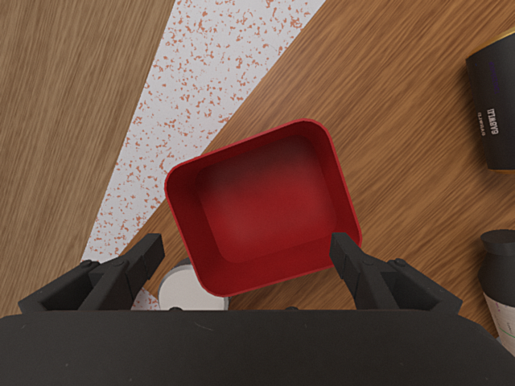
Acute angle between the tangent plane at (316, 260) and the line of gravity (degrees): 0 degrees
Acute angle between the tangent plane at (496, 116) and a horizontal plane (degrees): 81 degrees
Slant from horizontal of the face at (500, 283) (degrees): 69 degrees
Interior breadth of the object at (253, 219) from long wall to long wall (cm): 12.7 cm
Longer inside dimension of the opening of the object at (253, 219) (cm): 15.0 cm
